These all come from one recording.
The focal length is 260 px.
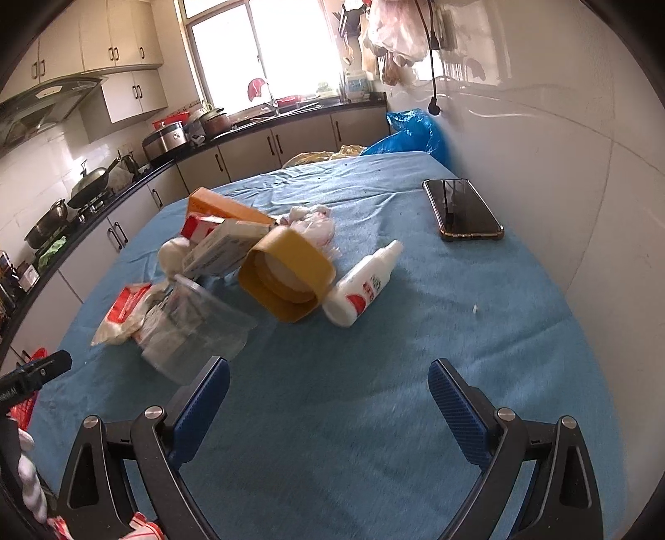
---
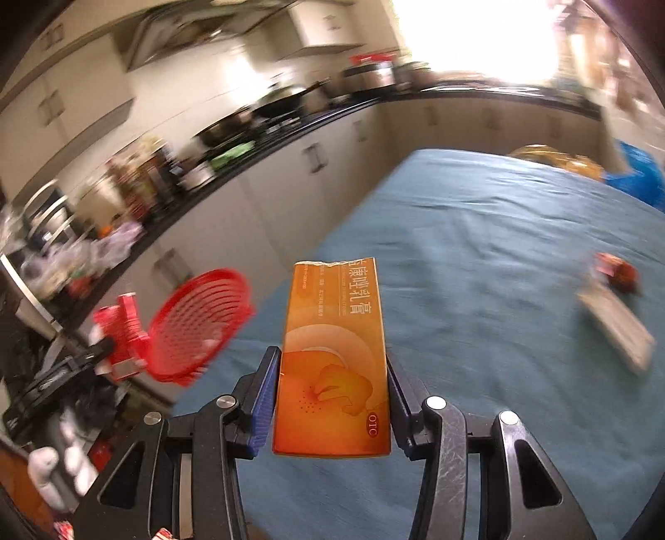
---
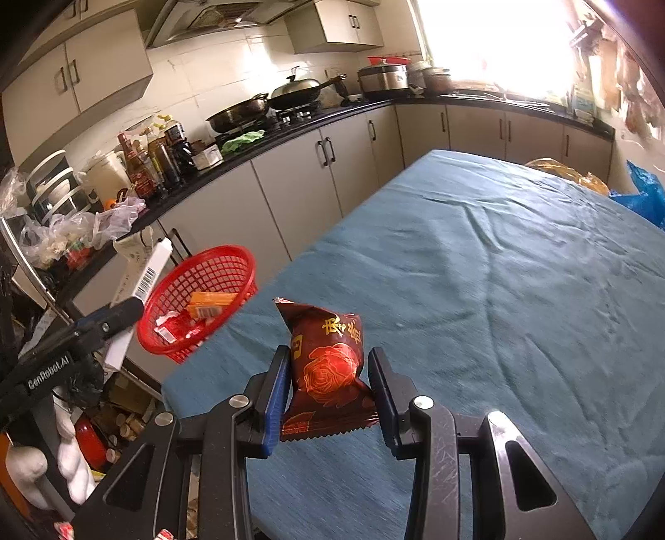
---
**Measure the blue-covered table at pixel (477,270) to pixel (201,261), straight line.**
16.1 inches

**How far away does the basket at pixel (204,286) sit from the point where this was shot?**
16.5 inches

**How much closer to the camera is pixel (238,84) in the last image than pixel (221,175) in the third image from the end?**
17.2 inches

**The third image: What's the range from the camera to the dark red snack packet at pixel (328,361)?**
3.9 inches

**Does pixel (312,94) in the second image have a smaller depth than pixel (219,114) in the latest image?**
nope

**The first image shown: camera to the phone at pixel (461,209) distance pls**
11.1 inches

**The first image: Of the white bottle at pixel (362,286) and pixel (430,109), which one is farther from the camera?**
pixel (430,109)

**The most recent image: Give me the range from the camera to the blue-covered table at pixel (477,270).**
9.2 inches

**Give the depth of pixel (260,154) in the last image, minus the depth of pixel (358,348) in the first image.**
25.6 inches

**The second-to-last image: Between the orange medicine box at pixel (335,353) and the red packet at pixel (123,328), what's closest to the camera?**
the orange medicine box

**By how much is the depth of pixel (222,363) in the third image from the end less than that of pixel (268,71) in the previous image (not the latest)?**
43.9 inches

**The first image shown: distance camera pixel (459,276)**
8.4 inches

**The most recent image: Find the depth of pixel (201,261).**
15.7 inches

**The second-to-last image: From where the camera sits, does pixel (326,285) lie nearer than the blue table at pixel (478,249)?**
yep

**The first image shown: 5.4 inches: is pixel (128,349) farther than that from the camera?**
yep

